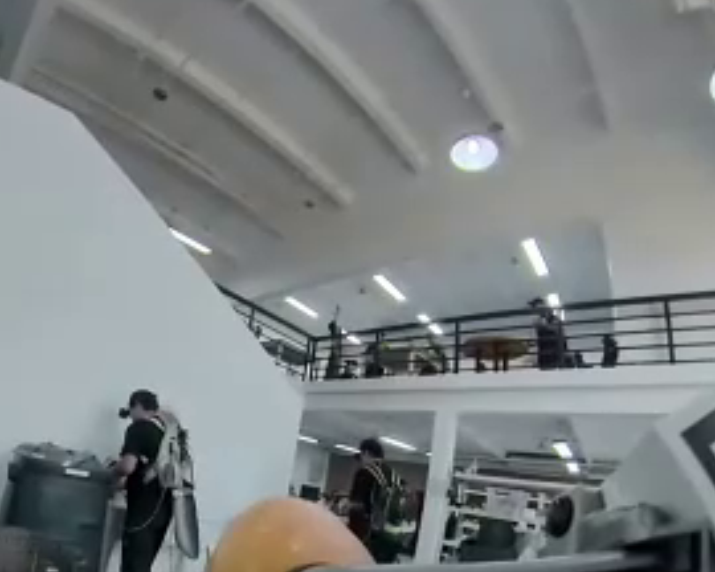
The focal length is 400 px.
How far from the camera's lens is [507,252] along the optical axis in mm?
7308

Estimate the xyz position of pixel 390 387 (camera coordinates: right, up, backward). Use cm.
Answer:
(47.8, -133.1, -545.0)

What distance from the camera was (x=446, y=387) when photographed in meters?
5.02

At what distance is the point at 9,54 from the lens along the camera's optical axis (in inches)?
119.47

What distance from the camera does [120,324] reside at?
247.6 centimetres

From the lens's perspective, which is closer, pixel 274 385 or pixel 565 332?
pixel 274 385

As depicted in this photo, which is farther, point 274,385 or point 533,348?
point 533,348

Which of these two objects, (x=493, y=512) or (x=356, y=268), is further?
(x=356, y=268)

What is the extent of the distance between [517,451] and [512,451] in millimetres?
119

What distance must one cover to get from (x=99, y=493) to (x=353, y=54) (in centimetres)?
545.4

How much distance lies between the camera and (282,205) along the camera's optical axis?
7337 mm

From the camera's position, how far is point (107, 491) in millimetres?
1525

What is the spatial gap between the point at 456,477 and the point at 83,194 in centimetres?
474.8

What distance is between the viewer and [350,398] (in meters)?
5.67

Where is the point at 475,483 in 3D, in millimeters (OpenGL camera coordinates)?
(1491, -2169, -4494)

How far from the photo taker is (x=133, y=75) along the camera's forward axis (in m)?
4.79

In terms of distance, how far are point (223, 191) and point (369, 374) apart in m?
3.85

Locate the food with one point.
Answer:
(276, 541)
